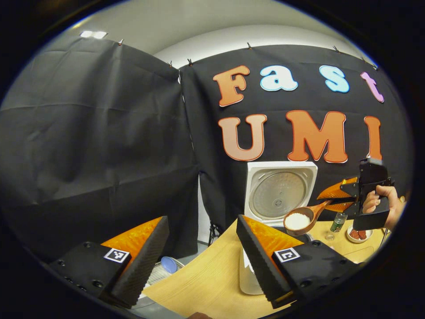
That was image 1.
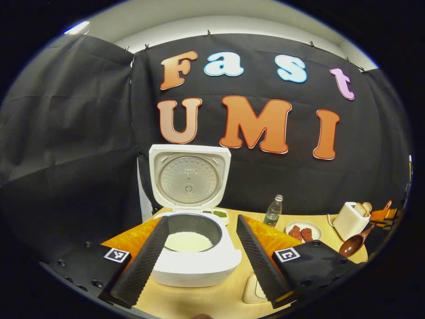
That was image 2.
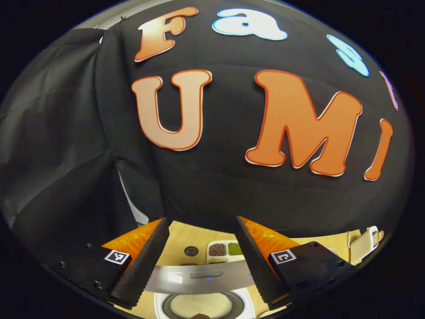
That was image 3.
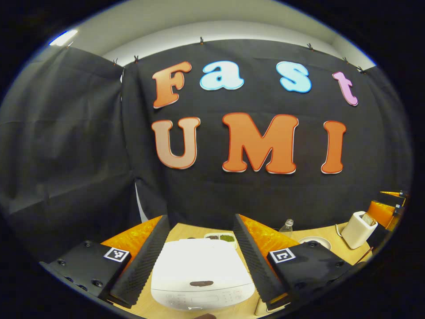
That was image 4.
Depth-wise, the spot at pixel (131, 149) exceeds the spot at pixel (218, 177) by 15.8 cm.
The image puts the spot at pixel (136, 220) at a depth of 88.7 cm.
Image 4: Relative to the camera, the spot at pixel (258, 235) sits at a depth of 10.0 cm.
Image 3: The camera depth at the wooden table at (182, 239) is 50.2 cm.
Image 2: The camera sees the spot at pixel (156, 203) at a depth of 112.2 cm.
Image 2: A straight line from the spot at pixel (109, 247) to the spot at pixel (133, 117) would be 111.9 cm long.
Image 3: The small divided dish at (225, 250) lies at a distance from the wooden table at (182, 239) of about 18.9 cm.
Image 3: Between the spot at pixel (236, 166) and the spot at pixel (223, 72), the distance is 34.2 cm.
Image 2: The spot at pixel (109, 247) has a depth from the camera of 5.8 cm.
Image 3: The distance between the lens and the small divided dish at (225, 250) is 45.9 cm.
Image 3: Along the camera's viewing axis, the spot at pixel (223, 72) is 34.4 cm out.
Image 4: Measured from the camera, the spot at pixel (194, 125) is 74.2 cm away.
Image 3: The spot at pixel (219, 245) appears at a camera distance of 48.5 cm.
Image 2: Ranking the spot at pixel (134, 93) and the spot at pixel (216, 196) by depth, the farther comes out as the spot at pixel (134, 93).
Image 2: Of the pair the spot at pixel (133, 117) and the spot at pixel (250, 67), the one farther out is the spot at pixel (133, 117).
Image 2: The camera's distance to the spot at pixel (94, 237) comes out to 53.3 cm.
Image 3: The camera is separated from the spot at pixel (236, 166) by 46.4 cm.
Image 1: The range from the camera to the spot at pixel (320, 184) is 61.8 cm.
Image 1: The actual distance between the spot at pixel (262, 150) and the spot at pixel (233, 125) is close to 27.2 cm.
